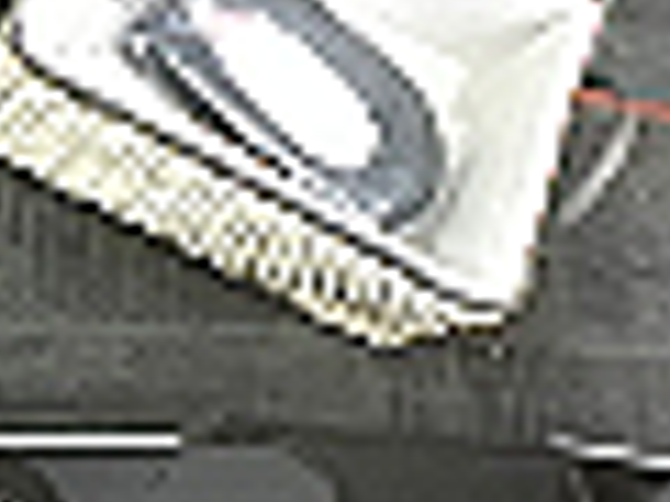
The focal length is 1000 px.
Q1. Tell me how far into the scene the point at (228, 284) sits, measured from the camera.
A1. 31 in

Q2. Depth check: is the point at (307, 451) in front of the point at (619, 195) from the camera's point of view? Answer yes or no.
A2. Yes

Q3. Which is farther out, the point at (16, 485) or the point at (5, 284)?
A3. The point at (5, 284)

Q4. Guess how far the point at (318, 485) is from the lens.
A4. 20 in

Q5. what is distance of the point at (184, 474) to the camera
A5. 19 in

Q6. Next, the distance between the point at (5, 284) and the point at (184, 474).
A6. 12 in

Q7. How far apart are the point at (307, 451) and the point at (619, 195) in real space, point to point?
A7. 22 in

